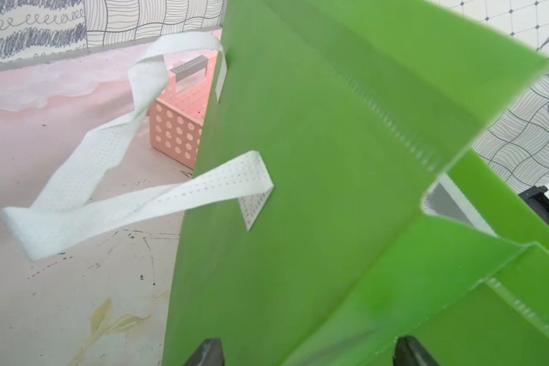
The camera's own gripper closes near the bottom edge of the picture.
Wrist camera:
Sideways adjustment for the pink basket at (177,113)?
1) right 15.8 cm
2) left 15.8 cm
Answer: 2
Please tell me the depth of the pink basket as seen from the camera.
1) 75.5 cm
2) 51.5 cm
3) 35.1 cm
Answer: 3
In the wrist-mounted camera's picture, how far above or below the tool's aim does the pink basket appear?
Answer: Up 0.5 cm.
